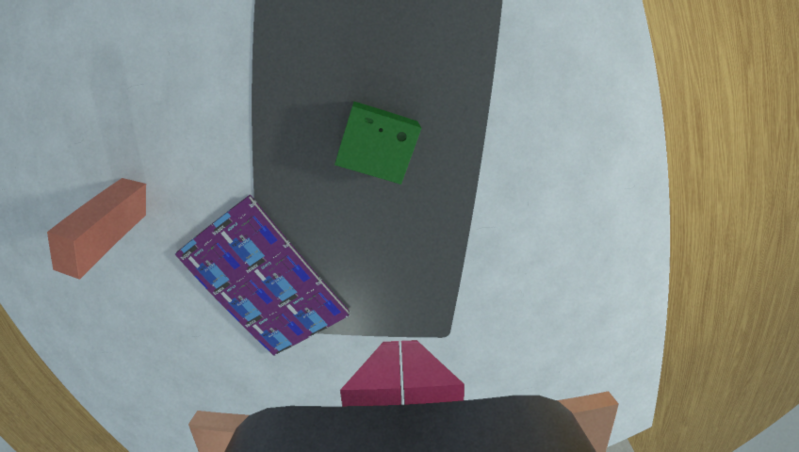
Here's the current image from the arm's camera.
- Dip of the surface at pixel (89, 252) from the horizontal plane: 90 deg
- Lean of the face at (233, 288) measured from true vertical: 90 deg
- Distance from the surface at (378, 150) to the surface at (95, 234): 0.316 meters
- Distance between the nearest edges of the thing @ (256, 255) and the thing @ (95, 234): 0.064 meters
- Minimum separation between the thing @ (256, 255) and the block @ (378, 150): 0.114 meters
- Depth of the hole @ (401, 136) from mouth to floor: 0.005 meters
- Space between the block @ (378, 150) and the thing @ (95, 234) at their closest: 0.252 meters
